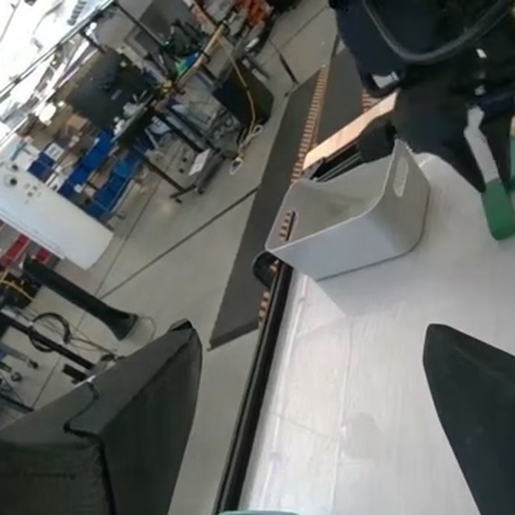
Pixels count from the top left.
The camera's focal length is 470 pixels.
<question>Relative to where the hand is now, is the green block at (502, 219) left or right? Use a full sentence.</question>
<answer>Compared with the jaws, the green block at (502, 219) is off to the right.</answer>
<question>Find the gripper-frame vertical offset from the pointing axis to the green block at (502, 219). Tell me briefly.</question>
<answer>The gripper should go 5.4 cm down.</answer>
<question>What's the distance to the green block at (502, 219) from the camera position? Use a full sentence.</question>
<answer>The z-distance from the camera to the green block at (502, 219) is 43.0 cm.</answer>
